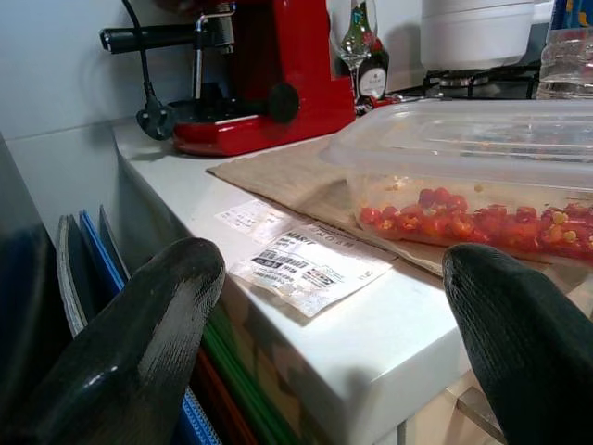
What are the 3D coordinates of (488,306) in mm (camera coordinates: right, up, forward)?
(39, -17, 77)

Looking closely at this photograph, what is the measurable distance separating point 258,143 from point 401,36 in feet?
1.685

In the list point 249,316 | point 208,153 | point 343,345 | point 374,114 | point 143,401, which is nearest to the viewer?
point 143,401

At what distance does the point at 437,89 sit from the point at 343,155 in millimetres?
614

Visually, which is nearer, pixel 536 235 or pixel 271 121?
pixel 536 235

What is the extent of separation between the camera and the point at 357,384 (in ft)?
0.456

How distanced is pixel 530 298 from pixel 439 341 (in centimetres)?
9.6

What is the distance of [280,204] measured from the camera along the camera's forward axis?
30.3 centimetres

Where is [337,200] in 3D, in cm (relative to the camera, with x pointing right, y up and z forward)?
(2.8, 1.6, 28.6)

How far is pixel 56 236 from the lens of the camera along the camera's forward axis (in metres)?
0.521

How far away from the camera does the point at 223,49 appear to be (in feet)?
1.699

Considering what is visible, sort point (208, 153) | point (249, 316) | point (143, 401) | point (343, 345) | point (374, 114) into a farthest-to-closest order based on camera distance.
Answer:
point (208, 153), point (374, 114), point (249, 316), point (343, 345), point (143, 401)

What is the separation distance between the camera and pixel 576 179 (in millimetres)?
148

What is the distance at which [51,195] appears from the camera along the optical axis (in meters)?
0.562

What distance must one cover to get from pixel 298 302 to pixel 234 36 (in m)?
0.483

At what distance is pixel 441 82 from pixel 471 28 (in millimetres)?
102

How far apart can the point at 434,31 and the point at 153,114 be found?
52.8cm

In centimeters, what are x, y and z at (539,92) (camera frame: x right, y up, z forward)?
(22.3, 12.2, 34.9)

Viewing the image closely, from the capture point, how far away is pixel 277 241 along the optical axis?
24.0cm

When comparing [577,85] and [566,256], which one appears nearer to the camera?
[566,256]

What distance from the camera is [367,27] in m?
0.650

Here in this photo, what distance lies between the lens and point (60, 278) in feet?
1.279

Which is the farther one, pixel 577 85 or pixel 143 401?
pixel 577 85
